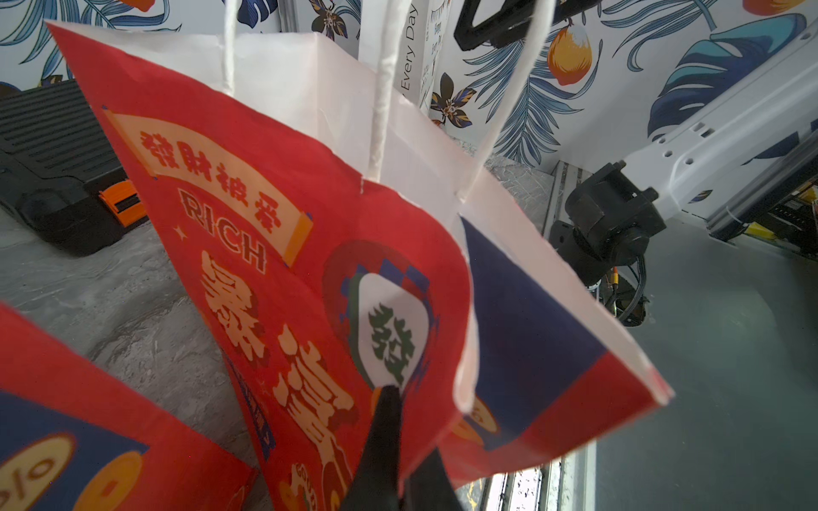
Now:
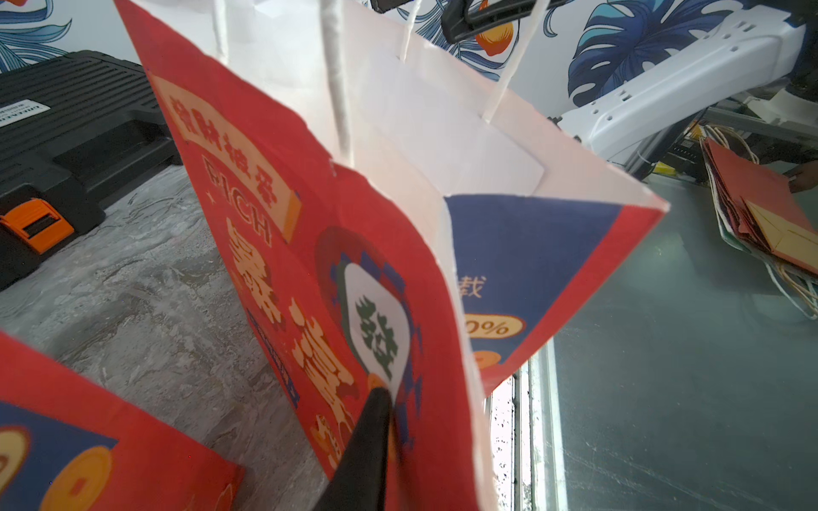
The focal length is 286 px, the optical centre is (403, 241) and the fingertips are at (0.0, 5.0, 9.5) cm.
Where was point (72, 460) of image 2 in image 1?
[108, 464]
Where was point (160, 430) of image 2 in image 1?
[187, 436]
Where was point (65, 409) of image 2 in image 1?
[106, 414]
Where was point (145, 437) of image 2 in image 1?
[173, 442]
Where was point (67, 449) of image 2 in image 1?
[105, 453]
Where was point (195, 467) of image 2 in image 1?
[212, 470]
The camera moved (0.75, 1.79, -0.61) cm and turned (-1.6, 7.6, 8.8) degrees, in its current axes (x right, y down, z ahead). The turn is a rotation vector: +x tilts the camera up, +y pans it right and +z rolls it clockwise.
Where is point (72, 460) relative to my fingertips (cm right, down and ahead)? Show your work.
In image 1: (108, 464)
Lens distortion: small
With the camera's turn undone = (108, 464) rotated by (1.6, -7.6, -8.8) degrees = (72, 535)
Shift in y = 535 − 460 = 75 px
Pixels from centre = 535 − 241 = 294 px
Depth = (focal length × move down − pixels from centre × move ahead) / shift = (286 × 1.79 − 294 × (-0.61)) / 75 = (511.94 − (-179.34)) / 75 = 691.28 / 75 = 9.2 cm
Right of the camera ≈ -10.6 cm
Down from the camera ≈ 6.6 cm
Offset = (right, down, depth) − fingertips = (-10.6, 6.6, 9.2) − (0.0, 5.0, 9.5) = (-10.6, 1.6, -0.3) cm
Between the fingers? no
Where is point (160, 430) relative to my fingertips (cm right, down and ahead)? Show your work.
In image 1: (187, 436)
Lens distortion: small
With the camera's turn undone = (187, 436) rotated by (1.6, -7.6, -8.8) degrees = (163, 481)
Shift in y = 481 − 430 = 51 px
Pixels from centre = 481 − 241 = 240 px
Depth = (focal length × move down − pixels from centre × move ahead) / shift = (286 × 1.79 − 240 × (-0.61)) / 51 = (511.94 − (-146.4)) / 51 = 658.34 / 51 = 12.9 cm
Right of the camera ≈ -10.9 cm
Down from the camera ≈ 8.0 cm
Offset = (right, down, depth) − fingertips = (-10.9, 8.0, 12.9) − (0.0, 5.0, 9.5) = (-10.9, 3.0, 3.4) cm
Between the fingers? no
